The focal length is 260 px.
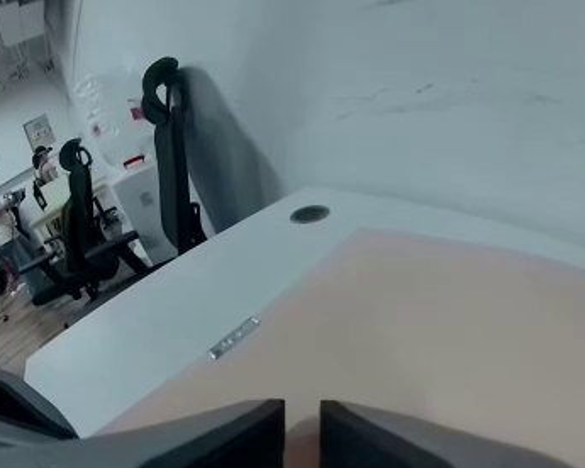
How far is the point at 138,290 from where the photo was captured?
0.33m

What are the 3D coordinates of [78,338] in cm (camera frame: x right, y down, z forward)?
(-28.5, 12.8, 26.5)

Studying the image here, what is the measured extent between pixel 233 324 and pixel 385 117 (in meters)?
0.37

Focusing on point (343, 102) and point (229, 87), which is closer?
point (343, 102)

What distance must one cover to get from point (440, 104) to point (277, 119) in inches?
13.66

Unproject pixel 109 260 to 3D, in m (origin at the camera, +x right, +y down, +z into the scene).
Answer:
(-1.116, 0.133, 1.374)

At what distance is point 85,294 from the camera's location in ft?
5.22

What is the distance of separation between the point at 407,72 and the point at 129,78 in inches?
47.98

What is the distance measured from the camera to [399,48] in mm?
316

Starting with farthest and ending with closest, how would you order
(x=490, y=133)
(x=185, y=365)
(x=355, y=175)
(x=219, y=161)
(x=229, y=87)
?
1. (x=219, y=161)
2. (x=229, y=87)
3. (x=355, y=175)
4. (x=490, y=133)
5. (x=185, y=365)

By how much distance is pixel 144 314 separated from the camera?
0.28 metres

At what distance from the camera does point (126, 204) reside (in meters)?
1.08

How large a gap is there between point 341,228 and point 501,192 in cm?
23.5

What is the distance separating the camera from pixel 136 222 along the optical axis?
1134mm

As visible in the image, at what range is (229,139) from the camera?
72.8cm

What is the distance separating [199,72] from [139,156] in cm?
63.7

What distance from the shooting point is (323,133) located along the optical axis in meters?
0.49

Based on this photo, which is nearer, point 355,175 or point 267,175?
point 355,175

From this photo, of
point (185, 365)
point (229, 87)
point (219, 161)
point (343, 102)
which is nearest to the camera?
point (185, 365)

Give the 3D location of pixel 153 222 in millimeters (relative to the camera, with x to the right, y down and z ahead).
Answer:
(-678, -65, 1177)

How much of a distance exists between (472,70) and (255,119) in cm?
47.4

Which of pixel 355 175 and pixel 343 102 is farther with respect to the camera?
pixel 355 175

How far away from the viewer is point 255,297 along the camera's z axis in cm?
27.7
